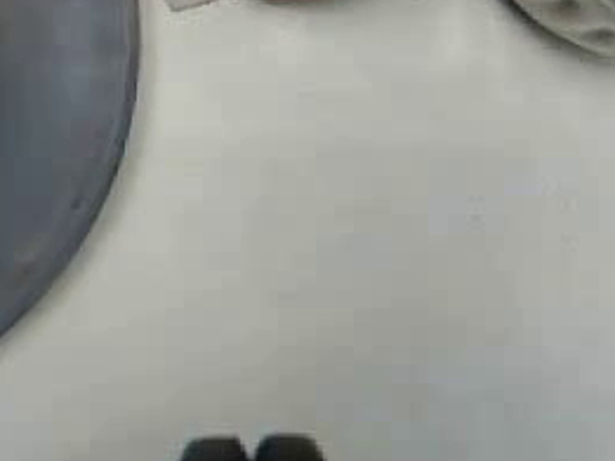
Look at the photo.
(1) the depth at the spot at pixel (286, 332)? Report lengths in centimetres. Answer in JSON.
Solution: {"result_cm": 30.0}
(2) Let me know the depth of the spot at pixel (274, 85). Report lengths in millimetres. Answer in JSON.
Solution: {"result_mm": 321}
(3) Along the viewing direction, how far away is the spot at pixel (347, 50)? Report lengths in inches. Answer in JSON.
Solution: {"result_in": 13.6}
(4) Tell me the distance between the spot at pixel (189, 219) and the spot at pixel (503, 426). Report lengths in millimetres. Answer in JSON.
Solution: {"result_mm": 120}
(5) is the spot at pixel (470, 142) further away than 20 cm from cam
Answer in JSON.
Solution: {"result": true}
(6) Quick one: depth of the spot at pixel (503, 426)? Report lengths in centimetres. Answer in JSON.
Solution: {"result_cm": 34.7}
